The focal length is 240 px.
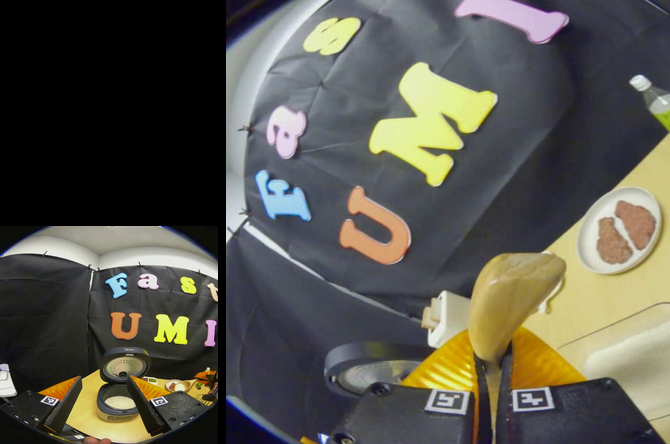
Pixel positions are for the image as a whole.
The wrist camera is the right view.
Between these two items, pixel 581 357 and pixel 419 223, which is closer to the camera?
pixel 581 357

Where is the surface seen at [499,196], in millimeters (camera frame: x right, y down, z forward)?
(158, -91, 701)

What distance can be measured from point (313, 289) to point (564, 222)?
3.763 feet

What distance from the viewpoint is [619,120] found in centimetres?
46.1

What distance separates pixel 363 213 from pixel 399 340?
67.8cm

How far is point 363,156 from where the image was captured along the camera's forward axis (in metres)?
0.746

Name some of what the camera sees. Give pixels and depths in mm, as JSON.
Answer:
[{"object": "wooden spoon", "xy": [510, 300], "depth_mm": 83}]

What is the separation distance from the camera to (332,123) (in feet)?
2.262

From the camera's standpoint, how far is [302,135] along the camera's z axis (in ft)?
2.374

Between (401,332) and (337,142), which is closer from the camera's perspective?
(337,142)

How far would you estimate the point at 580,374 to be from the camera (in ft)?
0.214

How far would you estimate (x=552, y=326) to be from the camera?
437mm

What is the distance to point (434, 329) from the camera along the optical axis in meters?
0.626

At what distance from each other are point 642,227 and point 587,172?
31.9 centimetres

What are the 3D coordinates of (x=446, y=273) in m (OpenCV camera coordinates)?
(-0.011, 0.236, 0.919)

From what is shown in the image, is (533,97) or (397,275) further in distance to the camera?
(397,275)

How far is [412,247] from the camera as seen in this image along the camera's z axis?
89.0cm

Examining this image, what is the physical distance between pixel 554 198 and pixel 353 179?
69.3 centimetres
